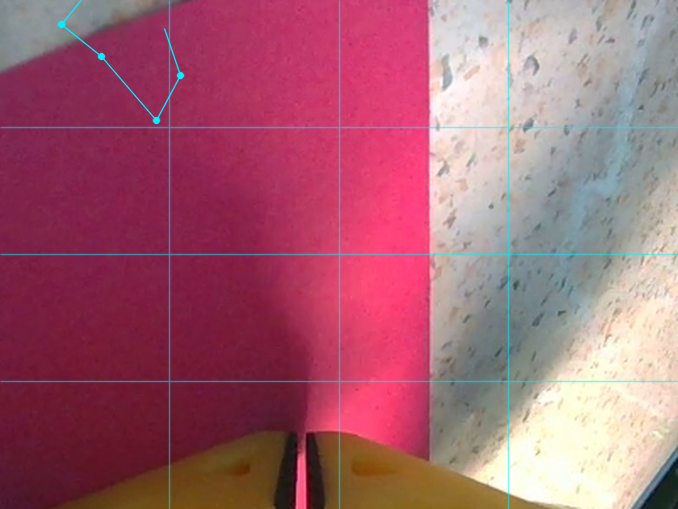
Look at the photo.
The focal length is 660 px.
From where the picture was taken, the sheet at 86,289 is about 0.06 metres away.
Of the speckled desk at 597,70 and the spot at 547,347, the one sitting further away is the spot at 547,347.
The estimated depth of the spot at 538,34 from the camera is 0.10 metres.
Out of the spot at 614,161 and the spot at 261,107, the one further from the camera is the spot at 614,161.
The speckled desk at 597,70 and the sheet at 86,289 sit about 0.10 metres from each other.
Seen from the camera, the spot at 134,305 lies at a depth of 0.06 metres.
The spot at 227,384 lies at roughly 0.08 metres from the camera.
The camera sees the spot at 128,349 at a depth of 0.06 metres.
